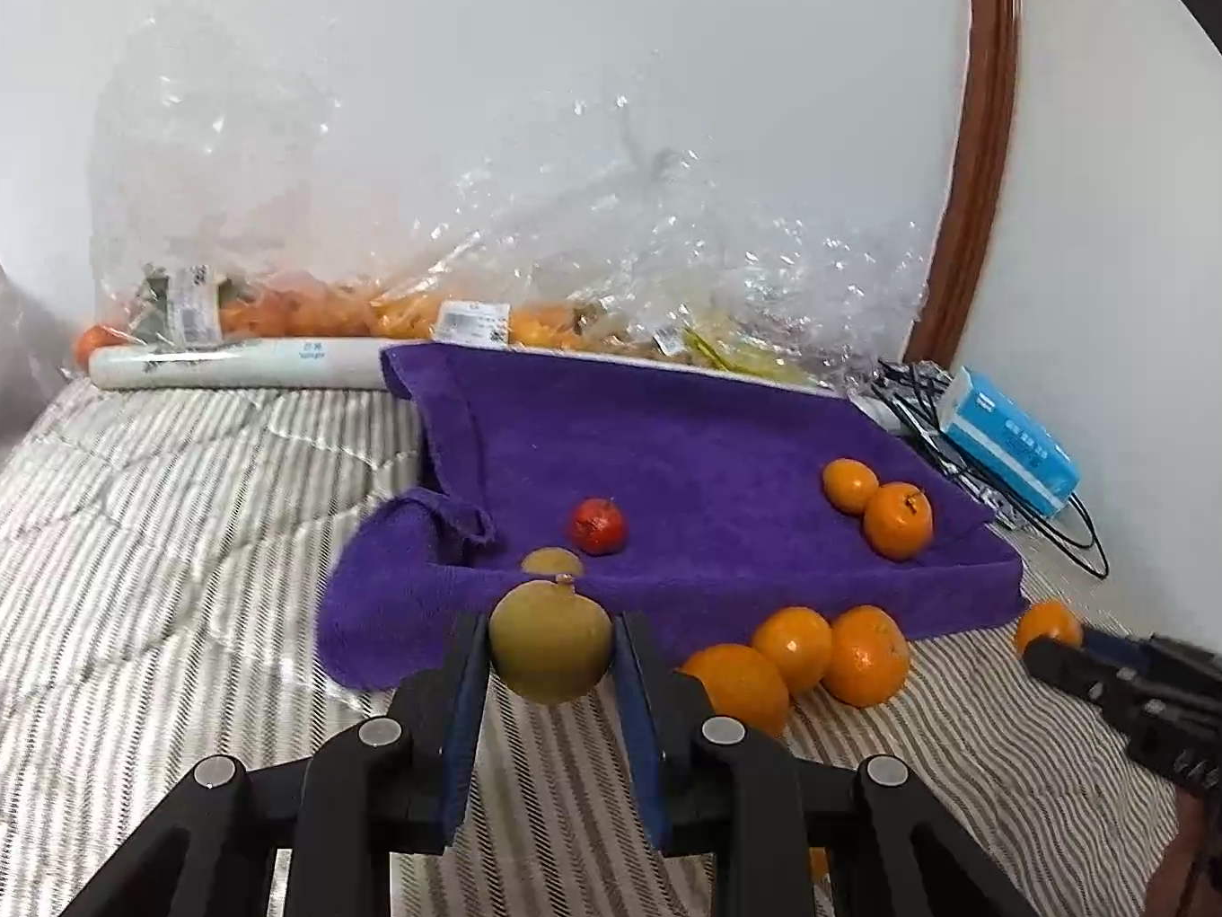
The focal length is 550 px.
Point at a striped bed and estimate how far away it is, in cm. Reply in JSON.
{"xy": [108, 581], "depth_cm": 17.5}
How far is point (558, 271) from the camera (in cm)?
42.6
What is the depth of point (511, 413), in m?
0.330
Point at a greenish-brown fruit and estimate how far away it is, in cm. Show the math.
Pixel: (549, 647)
Edge pixels: (494, 609), (602, 677)
Span in pixels = √((602 − 494)² + (677 − 609)²) = 128 px
Real span ≈ 2.8 cm
Distance from the camera = focal length × real span / span in pixels = 550 × 2.8 / 128 = 12.0 cm
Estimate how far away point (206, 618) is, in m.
0.177
